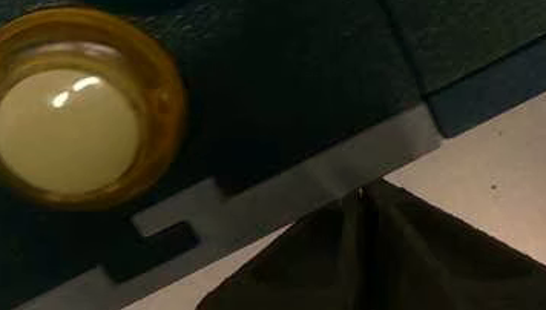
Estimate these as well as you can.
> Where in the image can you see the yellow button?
(69, 123)
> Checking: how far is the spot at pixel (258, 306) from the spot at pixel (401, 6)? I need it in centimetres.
Roughly 5.3 centimeters in a straight line.
